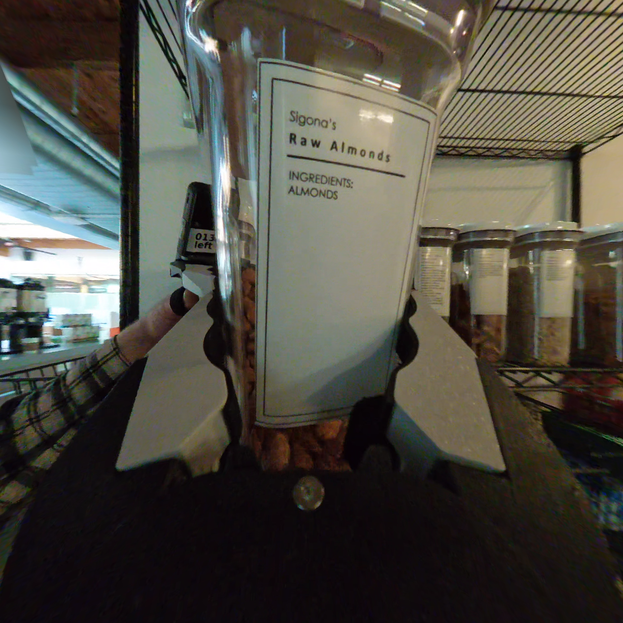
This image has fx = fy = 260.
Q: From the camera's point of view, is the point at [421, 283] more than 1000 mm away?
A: no
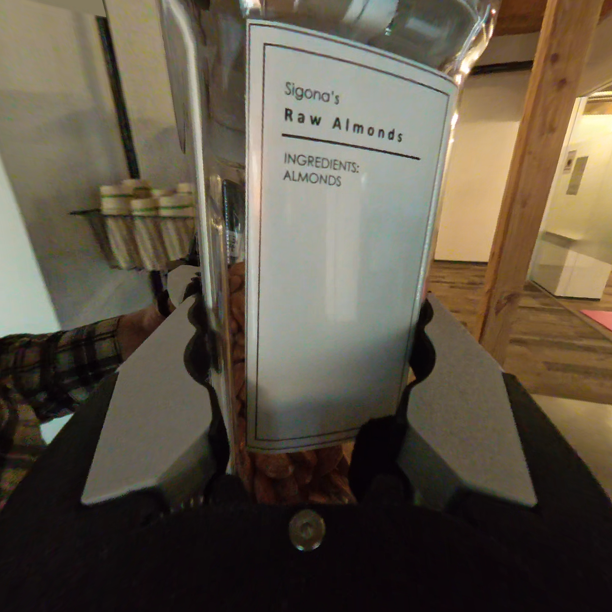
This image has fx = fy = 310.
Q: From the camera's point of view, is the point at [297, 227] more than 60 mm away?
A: yes
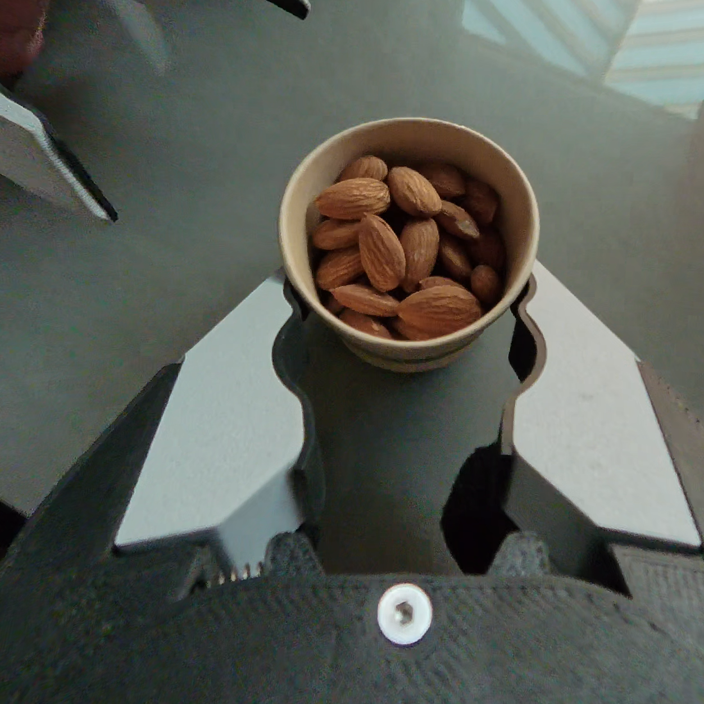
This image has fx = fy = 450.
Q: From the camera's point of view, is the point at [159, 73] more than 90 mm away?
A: yes
